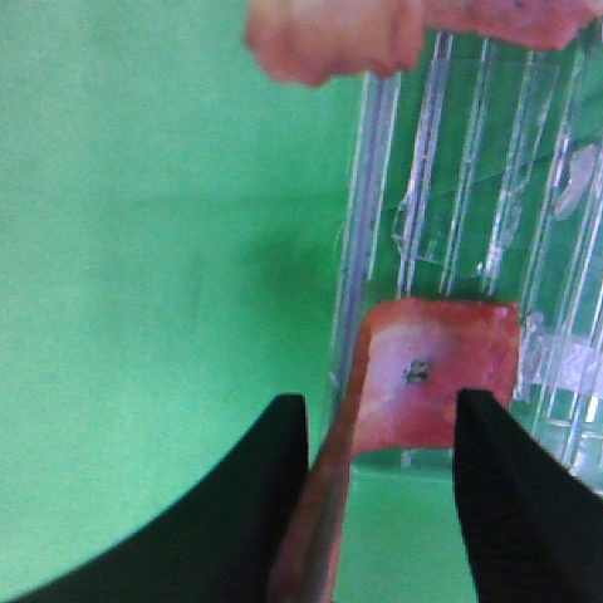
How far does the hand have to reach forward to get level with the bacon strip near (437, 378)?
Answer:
~4.1 cm
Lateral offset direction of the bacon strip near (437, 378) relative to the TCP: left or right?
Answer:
right
